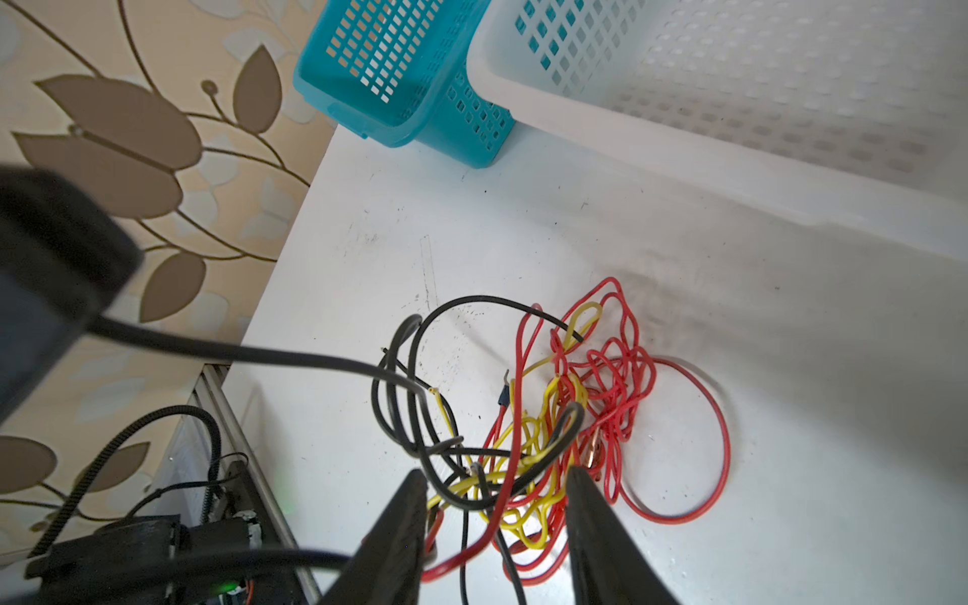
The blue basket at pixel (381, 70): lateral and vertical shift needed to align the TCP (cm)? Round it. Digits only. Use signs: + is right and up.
[-13, 13]
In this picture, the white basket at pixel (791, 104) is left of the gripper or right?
right
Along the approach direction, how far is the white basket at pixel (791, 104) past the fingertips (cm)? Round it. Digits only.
16
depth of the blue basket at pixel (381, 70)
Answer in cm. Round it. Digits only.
40
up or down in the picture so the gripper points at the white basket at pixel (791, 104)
up
